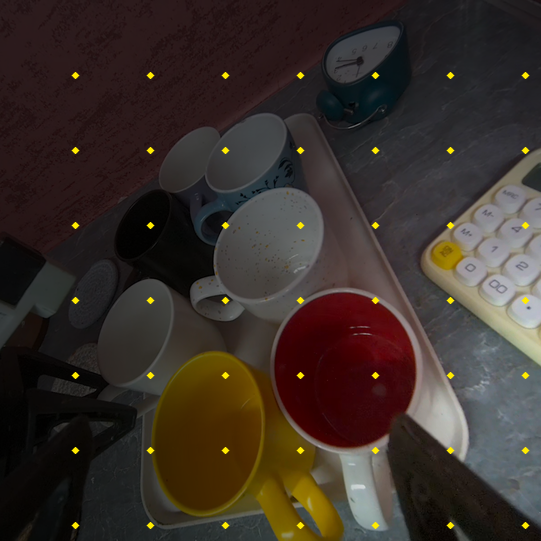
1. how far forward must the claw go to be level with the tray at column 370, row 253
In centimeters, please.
18.5 centimeters
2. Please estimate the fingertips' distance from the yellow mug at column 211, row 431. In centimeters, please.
16.2 centimeters
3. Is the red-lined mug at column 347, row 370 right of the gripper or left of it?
right
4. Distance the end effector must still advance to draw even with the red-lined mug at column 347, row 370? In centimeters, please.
11.3 centimeters
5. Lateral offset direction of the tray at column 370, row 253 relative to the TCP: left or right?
right
